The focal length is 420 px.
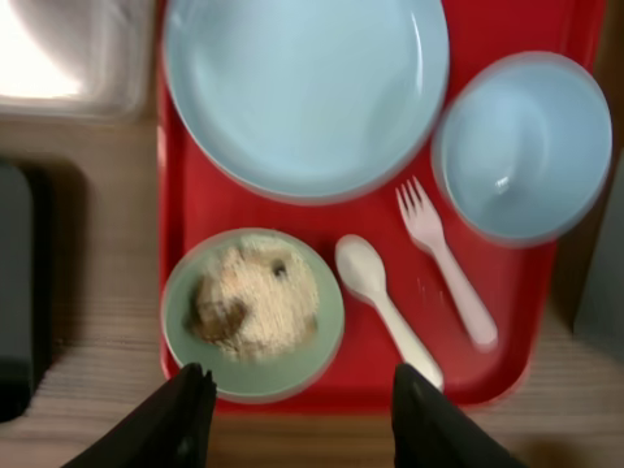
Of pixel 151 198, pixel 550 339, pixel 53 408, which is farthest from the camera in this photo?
pixel 550 339

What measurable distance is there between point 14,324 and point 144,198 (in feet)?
0.444

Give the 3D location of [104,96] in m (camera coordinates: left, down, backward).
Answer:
(0.141, -0.093, -0.281)

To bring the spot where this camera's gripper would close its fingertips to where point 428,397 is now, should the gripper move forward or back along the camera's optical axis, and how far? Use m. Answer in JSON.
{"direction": "back", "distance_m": 0.020}

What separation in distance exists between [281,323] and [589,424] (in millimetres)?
318

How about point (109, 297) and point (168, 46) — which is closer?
point (168, 46)

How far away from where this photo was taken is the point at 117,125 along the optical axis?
0.289 m

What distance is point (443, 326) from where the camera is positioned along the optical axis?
352 millimetres

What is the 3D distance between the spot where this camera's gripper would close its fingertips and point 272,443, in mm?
302

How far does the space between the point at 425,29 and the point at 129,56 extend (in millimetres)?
201

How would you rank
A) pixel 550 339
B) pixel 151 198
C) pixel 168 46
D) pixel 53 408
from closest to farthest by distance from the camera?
pixel 168 46, pixel 151 198, pixel 53 408, pixel 550 339

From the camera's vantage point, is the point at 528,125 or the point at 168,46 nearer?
the point at 168,46

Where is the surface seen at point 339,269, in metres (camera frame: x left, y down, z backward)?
(-0.021, 0.027, -0.322)

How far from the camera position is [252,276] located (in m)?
0.309

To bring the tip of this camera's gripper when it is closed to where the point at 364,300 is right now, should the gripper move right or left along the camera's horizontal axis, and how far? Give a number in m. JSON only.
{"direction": "right", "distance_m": 0.045}

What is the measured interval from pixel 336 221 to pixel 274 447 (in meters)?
0.203

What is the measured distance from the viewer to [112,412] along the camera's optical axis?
1.091ft

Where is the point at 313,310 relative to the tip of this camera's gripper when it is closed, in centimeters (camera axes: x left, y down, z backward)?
(-0.4, 2.3, -21.9)

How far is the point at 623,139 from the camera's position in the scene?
0.342 meters

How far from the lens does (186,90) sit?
0.921ft

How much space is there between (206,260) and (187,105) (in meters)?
0.108

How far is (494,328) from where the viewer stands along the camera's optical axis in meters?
0.353

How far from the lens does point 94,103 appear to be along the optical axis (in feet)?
0.922

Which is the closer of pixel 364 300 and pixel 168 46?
pixel 168 46

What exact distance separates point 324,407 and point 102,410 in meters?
0.178

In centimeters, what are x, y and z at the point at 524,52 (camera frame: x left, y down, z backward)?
(-15.8, -13.5, -31.5)

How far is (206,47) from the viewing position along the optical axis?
0.283 metres
